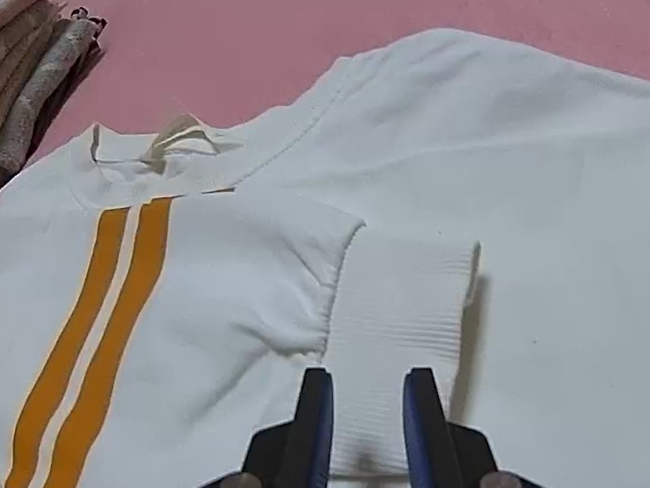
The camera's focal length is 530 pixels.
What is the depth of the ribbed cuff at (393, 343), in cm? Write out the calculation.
Real size ≈ 7.6 cm
Endpoints: (369, 478), (412, 237)
Size in the image = √((412 - 369)² + (478 - 237)²) = 245 px
Distance from the camera = focal length × real size / size in the image = 530 × 7.6 / 245 = 16.4 cm
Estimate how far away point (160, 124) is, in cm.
30.7
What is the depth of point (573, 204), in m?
0.17
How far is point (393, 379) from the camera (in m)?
0.15
